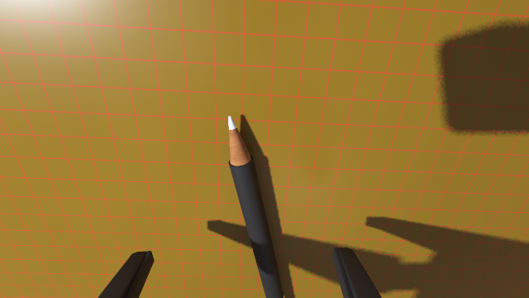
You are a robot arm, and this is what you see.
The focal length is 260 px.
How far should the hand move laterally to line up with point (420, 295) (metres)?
0.112 metres right
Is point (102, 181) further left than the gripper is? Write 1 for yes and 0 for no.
1
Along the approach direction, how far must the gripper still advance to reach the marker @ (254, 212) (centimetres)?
approximately 1.7 centimetres
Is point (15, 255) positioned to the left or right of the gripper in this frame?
left
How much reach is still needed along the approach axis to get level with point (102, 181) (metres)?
approximately 0.028 metres
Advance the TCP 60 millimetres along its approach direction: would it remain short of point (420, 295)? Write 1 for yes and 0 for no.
0
